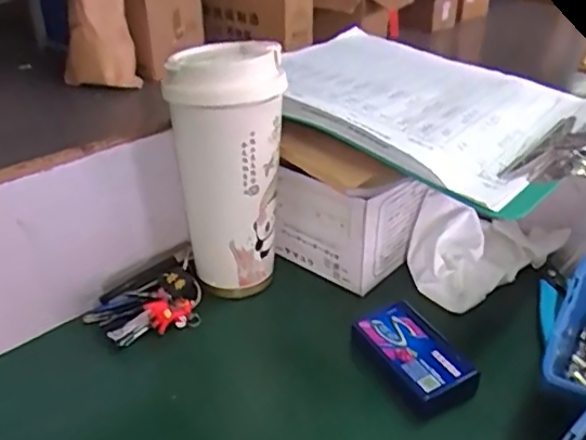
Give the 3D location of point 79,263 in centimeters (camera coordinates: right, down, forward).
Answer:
(-17.6, 3.6, 51.1)

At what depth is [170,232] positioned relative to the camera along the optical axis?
539 millimetres

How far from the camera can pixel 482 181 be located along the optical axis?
42.6 centimetres

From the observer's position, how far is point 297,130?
1.629 ft

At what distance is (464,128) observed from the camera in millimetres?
472

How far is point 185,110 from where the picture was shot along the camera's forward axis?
0.421m

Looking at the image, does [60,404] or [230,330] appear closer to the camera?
[60,404]

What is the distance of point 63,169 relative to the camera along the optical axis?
43.1 centimetres

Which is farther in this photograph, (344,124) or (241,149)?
(344,124)

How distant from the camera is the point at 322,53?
0.642 metres

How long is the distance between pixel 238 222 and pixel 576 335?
0.270 metres

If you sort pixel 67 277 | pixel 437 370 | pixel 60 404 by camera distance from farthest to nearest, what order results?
pixel 67 277 → pixel 60 404 → pixel 437 370

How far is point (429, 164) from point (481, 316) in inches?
6.25

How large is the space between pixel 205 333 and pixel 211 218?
97mm

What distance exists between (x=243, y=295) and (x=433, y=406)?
7.54 inches

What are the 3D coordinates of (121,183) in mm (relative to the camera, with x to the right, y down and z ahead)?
(-131, -28, 474)

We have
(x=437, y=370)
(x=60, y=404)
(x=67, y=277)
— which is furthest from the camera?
(x=67, y=277)

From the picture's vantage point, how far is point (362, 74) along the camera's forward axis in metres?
0.584

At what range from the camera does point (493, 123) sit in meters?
0.487

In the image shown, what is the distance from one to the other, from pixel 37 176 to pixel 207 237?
134 mm

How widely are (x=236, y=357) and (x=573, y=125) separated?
1.119 feet

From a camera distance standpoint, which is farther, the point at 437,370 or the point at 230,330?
the point at 230,330

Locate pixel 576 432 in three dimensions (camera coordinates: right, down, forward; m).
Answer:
(0.154, 0.116, 0.319)
